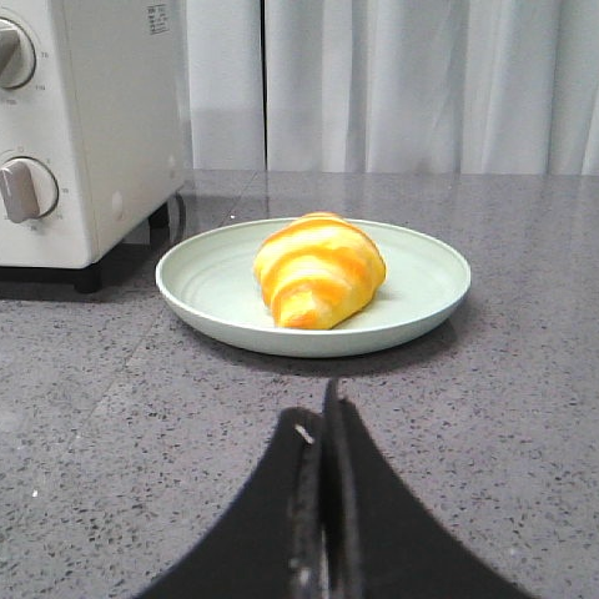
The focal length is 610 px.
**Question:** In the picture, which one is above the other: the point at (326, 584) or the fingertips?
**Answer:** The fingertips

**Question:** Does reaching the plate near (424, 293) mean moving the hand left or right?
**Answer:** Right

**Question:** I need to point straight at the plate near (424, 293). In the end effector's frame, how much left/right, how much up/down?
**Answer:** Right: 7.1 centimeters; down: 7.4 centimeters

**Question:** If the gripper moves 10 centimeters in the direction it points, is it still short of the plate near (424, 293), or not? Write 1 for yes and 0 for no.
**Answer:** 1

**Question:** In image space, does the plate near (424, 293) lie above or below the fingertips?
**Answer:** Above

